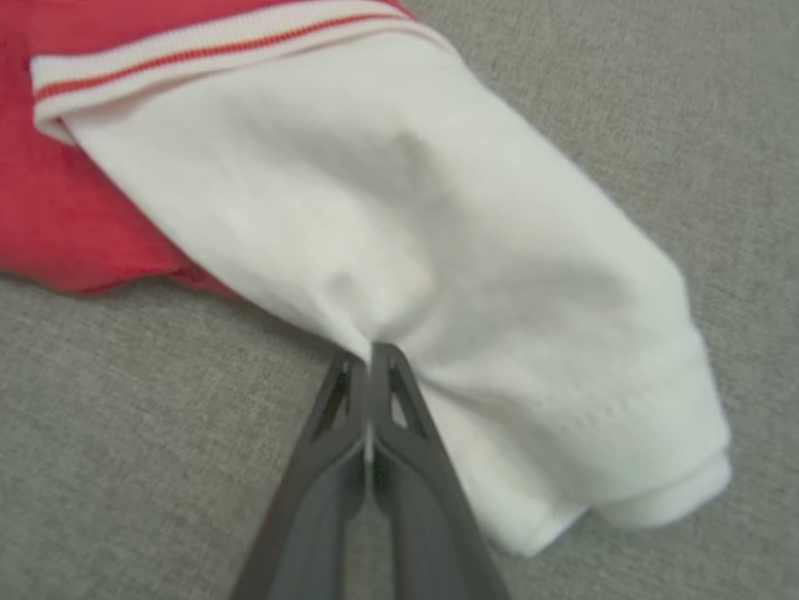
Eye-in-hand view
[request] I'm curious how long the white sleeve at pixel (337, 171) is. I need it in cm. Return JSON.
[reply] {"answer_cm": 11.2}
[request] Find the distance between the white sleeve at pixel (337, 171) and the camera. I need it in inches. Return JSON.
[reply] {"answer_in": 3.9}
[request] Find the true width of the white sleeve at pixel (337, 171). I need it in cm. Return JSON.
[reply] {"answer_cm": 5.1}
